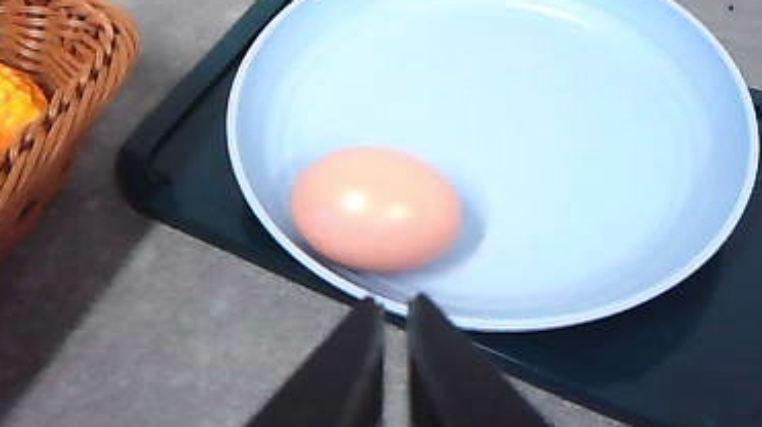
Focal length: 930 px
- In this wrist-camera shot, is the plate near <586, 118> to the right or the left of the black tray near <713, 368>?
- left
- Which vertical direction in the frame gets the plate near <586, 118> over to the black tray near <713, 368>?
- down
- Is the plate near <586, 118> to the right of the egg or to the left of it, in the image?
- right
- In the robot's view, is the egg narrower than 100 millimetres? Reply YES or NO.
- YES
